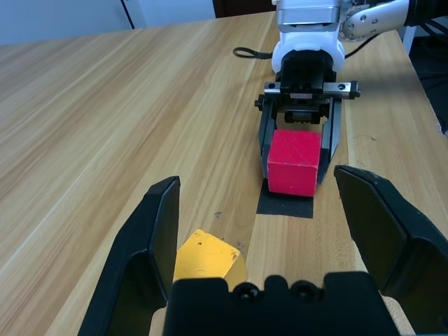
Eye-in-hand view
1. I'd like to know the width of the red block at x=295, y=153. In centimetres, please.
4.0
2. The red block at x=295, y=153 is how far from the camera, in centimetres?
22.8
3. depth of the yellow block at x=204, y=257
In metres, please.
0.186
